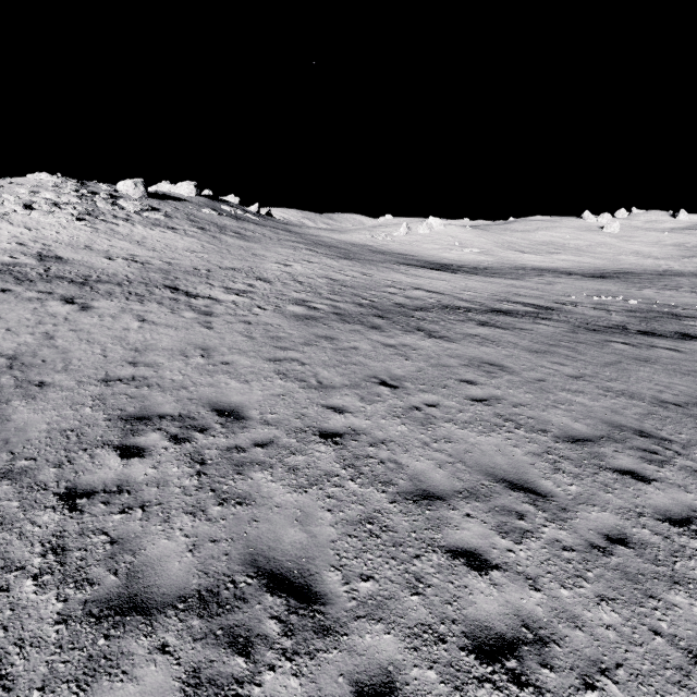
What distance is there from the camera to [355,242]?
57.7 m

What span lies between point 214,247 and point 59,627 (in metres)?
30.2

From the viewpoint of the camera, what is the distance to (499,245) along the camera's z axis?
62.7 metres

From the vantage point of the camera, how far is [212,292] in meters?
17.7

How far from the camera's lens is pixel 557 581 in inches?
173

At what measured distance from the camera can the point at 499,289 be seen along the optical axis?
25906 millimetres

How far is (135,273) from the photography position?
1978 cm

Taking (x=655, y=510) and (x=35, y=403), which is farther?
(x=35, y=403)

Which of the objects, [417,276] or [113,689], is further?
[417,276]

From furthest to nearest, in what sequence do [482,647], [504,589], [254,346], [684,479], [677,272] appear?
[677,272]
[254,346]
[684,479]
[504,589]
[482,647]

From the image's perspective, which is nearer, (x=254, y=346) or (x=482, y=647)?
(x=482, y=647)

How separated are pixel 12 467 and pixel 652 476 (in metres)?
11.1

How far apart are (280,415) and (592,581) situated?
578 cm

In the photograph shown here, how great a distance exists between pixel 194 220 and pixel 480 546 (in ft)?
144

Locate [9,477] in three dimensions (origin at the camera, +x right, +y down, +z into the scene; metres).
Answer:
(-5.26, 2.00, 5.40)

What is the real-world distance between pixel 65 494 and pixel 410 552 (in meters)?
5.06

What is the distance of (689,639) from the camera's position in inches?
151

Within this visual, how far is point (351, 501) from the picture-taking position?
17.7 feet

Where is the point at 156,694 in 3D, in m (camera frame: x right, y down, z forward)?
(-1.72, 3.10, 3.12)

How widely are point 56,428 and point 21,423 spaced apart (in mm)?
751

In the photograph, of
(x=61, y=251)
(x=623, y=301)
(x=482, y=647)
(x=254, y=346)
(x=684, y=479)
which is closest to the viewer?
(x=482, y=647)

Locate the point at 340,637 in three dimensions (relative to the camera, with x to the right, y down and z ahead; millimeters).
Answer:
(-85, 3021, 3641)

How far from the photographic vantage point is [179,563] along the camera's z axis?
428 centimetres
